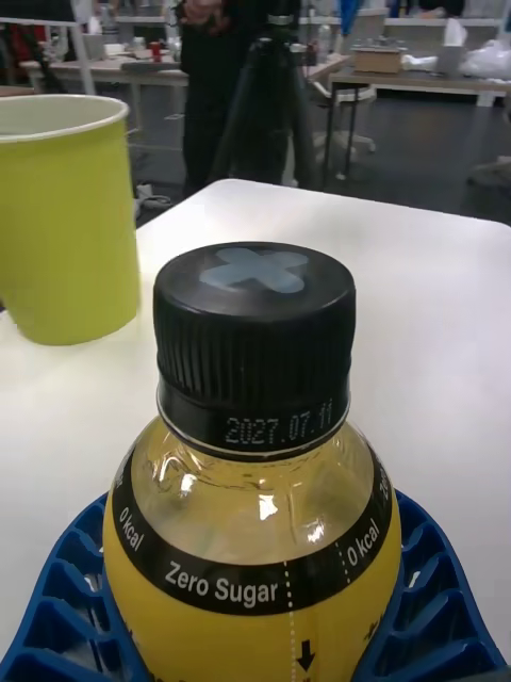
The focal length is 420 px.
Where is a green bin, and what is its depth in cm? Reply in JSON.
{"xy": [64, 214], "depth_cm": 38.9}
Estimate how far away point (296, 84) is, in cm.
118.9
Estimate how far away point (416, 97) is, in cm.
563.8
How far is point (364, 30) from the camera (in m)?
2.725
